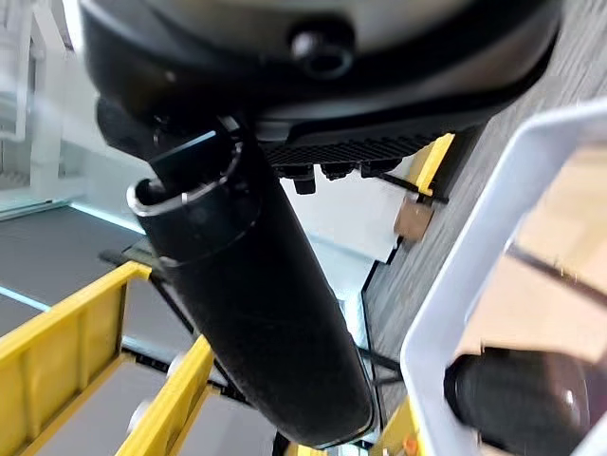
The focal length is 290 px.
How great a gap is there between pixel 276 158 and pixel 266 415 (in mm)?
73

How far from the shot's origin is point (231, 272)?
61mm

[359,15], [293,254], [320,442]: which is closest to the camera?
[359,15]

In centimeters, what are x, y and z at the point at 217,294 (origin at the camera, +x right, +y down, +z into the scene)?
(-1.9, 1.3, 6.3)

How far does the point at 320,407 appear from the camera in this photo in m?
0.083

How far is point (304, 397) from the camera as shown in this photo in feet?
0.264

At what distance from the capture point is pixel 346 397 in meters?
0.085

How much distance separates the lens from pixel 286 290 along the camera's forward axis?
0.066 meters

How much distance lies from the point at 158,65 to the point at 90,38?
0.011 metres

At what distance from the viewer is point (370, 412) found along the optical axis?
9.4 cm

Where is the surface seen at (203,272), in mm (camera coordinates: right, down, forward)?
(-21, 8, 61)

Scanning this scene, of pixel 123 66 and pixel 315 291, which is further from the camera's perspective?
pixel 315 291

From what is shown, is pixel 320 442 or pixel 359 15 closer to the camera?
pixel 359 15

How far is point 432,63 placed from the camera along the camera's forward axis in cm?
4.9

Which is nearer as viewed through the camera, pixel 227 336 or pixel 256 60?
pixel 256 60

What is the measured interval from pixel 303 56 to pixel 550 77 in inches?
64.84

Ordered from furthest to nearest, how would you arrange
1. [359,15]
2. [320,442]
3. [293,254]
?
[320,442] > [293,254] > [359,15]

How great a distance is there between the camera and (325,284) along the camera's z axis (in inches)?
2.98

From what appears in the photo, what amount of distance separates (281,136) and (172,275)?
0.125 feet

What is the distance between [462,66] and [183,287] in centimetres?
6.9

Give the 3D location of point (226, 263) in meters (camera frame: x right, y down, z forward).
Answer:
(-0.016, 0.006, 0.060)

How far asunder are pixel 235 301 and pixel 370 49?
0.180ft

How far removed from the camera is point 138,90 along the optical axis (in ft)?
0.168
